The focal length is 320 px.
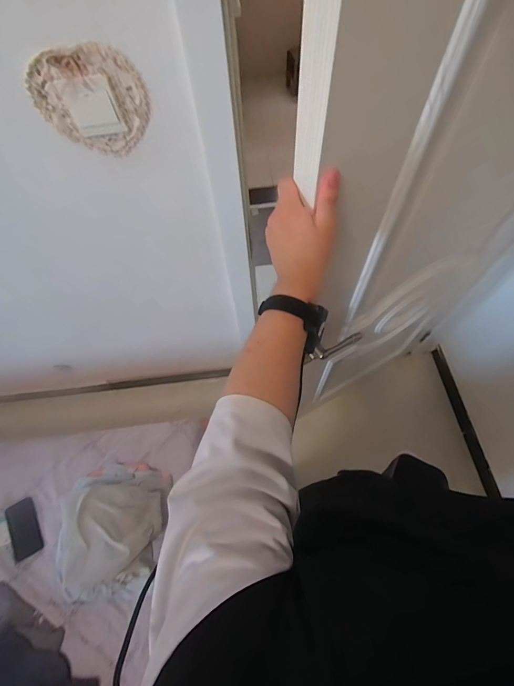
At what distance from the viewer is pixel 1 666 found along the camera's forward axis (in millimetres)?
776

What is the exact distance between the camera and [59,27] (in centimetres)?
44.8

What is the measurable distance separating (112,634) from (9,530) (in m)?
0.413

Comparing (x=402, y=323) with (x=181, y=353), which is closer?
(x=402, y=323)

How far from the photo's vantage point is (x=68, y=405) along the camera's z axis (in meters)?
1.409

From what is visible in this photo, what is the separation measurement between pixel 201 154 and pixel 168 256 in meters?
0.853

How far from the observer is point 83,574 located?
850mm

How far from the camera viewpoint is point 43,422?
128.6 cm

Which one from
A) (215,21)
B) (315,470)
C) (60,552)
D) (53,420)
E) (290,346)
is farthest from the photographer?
(315,470)

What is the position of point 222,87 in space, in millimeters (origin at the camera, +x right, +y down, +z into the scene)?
(-57, -418, 523)

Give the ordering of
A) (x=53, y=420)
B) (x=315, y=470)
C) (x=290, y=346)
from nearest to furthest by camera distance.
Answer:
(x=290, y=346), (x=53, y=420), (x=315, y=470)

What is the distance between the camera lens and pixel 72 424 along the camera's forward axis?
4.410ft

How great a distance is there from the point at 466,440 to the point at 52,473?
1.665 m

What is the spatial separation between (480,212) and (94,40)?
89.2 cm

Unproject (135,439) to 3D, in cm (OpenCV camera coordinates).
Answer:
(-39.1, 31.0, 103.0)

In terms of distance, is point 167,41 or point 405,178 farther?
point 167,41

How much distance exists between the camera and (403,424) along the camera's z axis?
1548mm

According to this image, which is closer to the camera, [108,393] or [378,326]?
[378,326]

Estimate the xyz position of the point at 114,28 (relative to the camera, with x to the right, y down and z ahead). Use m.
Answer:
(-0.203, -0.450, 0.458)

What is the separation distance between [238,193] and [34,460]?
3.767 ft

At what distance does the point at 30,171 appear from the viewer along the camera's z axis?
3.302 feet

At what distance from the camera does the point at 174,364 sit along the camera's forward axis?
1.586m

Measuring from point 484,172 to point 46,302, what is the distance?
1.545m
